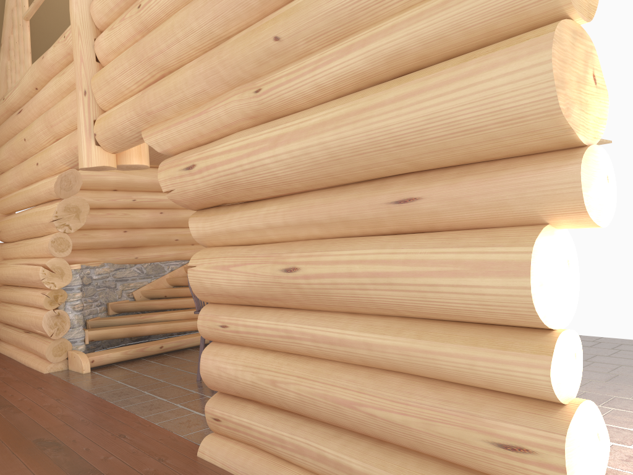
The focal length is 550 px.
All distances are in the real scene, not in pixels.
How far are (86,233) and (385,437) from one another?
782 centimetres

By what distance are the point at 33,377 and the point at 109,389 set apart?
5.58 feet

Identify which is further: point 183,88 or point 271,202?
point 183,88

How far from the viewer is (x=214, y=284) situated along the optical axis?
4.11 metres

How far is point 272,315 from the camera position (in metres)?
3.70

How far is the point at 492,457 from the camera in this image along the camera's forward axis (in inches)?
94.6

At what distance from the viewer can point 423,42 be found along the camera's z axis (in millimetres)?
2684

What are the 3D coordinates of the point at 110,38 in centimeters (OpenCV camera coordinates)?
(-215, -208, 571)

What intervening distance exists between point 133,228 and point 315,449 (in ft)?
24.7

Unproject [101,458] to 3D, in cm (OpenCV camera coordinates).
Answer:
(-171, 176, 436)

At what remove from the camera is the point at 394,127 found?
271 centimetres

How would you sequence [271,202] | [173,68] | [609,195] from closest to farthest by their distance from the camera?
[609,195] < [271,202] < [173,68]

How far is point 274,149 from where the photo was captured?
11.3ft

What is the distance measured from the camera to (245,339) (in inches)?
154

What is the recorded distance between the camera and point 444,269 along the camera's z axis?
255cm

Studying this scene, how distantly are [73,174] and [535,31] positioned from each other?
6365 mm

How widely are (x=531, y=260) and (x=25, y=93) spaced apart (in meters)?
8.45

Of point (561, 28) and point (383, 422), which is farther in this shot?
point (383, 422)

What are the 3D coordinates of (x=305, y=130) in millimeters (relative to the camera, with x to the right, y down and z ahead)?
(-68, -631, 3242)

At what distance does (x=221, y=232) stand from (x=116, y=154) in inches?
108

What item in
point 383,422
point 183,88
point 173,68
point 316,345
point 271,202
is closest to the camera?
point 383,422

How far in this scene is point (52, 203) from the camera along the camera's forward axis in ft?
25.5

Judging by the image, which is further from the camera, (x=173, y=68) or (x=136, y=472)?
(x=173, y=68)
